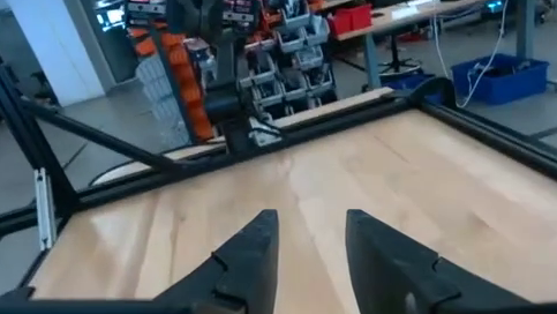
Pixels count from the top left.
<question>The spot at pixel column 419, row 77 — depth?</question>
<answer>~109.3 inches</answer>
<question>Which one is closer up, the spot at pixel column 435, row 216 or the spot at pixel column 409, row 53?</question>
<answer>the spot at pixel column 435, row 216</answer>
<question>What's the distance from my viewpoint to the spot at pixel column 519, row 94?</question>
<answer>~100.9 inches</answer>
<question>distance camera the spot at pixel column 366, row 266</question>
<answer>~3.4 inches</answer>
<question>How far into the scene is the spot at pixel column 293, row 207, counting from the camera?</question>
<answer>~21.9 inches</answer>
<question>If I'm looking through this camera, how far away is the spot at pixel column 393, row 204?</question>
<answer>~19.7 inches</answer>
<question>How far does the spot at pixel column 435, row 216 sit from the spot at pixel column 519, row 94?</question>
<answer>~102.8 inches</answer>
